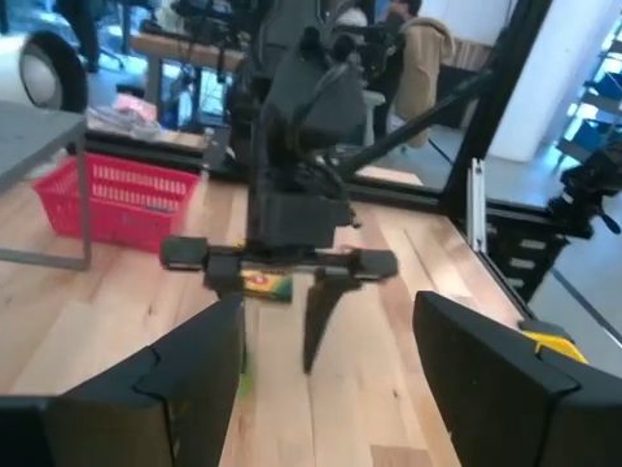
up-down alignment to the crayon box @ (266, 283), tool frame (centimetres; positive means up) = -14.2
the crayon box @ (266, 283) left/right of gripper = left
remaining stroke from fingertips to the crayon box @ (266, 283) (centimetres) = 30.6
